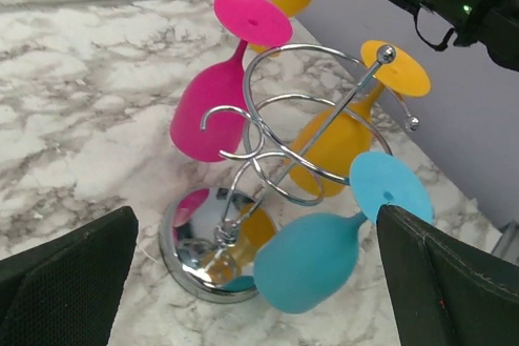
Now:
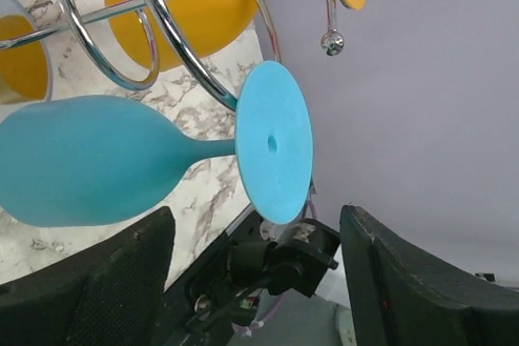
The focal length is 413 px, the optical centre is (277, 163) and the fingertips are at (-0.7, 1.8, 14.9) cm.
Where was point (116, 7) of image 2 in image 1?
[287, 166]
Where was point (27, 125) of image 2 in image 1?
[266, 251]
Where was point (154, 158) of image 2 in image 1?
[333, 237]
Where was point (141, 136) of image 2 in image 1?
[321, 228]
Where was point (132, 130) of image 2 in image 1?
[316, 228]
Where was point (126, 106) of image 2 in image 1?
[309, 218]
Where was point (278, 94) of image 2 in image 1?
[383, 167]
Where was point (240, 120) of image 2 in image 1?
[354, 188]
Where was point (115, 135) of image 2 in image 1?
[307, 234]
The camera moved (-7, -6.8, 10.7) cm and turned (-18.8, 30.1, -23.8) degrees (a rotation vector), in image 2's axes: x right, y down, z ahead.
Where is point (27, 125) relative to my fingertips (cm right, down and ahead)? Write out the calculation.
In image 1: (266, 251)
Lens distortion: small
Corrected for the turn = (266, 251) rotated by (18.8, -30.1, 23.8) degrees = (17, 52)
Disparity in y = 52 - 125 = -73 px
Pixels from centre = 52 - 163 = -111 px
Depth = (focal length · move down - pixels from centre · move ahead) / disparity = (413 · (-6.8) - (-111) · 10.7) / (-73) = (-2808.4 - (-1187.7)) / (-73) = -1620.7 / (-73) = 22.2 cm
Right of the camera ≈ -13.6 cm
Down from the camera ≈ -2.0 cm
From the fingertips = (right, down, depth) - fingertips = (-13.6, -2.0, 22.2) - (-0.7, 1.8, 14.9) = (-12.9, -3.8, 7.3) cm
Would the fingertips close on that exact spot? no
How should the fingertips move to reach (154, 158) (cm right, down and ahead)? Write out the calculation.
In image 1: (333, 237)
Lens distortion: small
Corrected for the turn = (333, 237) rotated by (18.8, -30.1, 23.8) degrees = (103, 70)
Disparity in y = 70 - 158 = -88 px
Pixels from centre = 70 - 163 = -93 px
Depth = (focal length · move down - pixels from centre · move ahead) / disparity = (413 · (-6.8) - (-93) · 10.7) / (-88) = (-2808.4 - (-995.1)) / (-88) = -1813.3 / (-88) = 20.6 cm
Right of the camera = (x - centre x) · depth / focal length = (154 - 277) · 20.6 / 413 = -6.1 cm
Down from the camera = (y - centre y) · depth / focal length = (158 - 163) · 20.6 / 413 = -0.2 cm
From the fingertips = (right, down, depth) - fingertips = (-6.1, -0.2, 20.6) - (-0.7, 1.8, 14.9) = (-5.4, -2.0, 5.7) cm
Would the fingertips close on that exact spot? no
